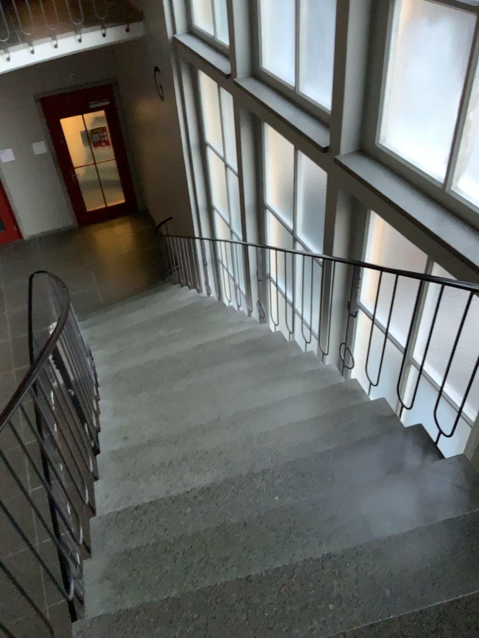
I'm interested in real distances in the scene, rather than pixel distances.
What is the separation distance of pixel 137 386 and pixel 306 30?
2.77 metres

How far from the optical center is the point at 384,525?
199 centimetres

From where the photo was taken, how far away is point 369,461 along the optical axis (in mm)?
2436

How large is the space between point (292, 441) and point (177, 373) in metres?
1.54

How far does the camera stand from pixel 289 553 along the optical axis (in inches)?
76.3

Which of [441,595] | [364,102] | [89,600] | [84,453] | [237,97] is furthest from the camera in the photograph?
[237,97]

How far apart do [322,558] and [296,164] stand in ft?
12.2

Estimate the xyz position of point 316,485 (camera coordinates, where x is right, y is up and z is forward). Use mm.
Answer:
(340, -754, 2307)

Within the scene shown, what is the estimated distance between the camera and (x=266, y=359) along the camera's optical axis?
13.4 ft

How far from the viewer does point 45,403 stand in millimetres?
2006

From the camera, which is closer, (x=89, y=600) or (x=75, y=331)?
(x=89, y=600)

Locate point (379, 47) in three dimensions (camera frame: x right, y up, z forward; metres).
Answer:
(0.76, 1.44, 2.88)

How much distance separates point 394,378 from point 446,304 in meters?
0.53

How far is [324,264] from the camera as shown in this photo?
3.59 metres

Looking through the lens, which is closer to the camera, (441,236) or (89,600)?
(89,600)

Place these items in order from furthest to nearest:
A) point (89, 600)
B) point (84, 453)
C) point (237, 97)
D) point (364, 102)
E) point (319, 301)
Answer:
point (237, 97), point (319, 301), point (364, 102), point (84, 453), point (89, 600)

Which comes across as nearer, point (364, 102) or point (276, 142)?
point (364, 102)

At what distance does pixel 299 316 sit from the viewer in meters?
4.53

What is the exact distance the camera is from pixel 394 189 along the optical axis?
9.77ft

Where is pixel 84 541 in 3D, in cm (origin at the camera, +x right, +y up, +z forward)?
(-60, -90, 209)

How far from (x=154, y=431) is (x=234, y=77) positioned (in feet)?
10.2

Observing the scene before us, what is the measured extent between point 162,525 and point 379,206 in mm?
2061

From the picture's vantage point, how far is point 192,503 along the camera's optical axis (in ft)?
7.71
